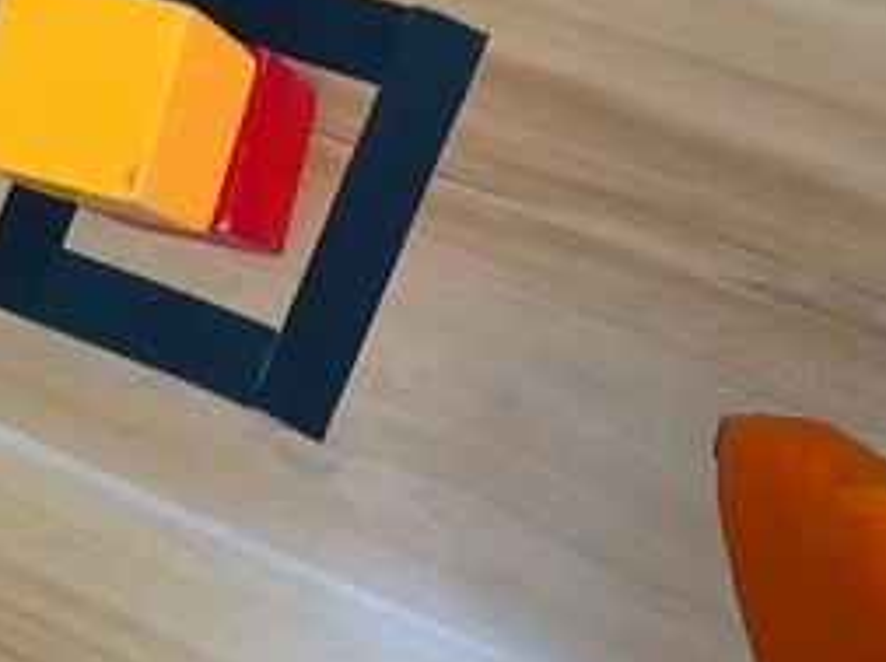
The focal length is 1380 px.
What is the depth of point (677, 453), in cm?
30.0
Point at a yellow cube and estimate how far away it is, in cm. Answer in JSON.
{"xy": [110, 96], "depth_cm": 25.6}
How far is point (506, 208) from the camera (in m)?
0.314
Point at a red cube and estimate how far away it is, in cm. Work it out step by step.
Position in the image: (257, 201)
Edge pixels: (245, 247), (290, 67)
Span in the image = √((290 - 245)² + (247 - 67)²) = 186 px
True span ≈ 4.1 cm
Depth = focal length × true span / span in the image = 1380 × 4.1 / 186 = 30.4 cm
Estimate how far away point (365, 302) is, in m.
0.322
